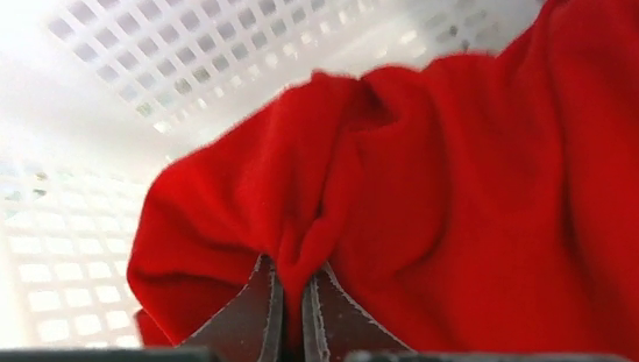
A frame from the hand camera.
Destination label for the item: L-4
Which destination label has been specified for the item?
Label L-4.
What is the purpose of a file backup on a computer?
A file backup keeps a spare copy of data so that it can be restored if the original is lost or damaged.
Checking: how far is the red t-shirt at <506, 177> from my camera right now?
Approx. 15.3 cm.
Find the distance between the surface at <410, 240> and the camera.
Approx. 14.6 cm.
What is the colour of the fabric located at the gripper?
The fabric is red.
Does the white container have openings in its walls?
Yes, the walls of the white container have many openings.
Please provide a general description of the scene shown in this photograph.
A piece of red fabric lies in folds at the jaws of a dark gripper, which is visible at the bottom edge of the view. Behind the fabric are the pale, perforated walls of a basket, and the area is brightly lit.
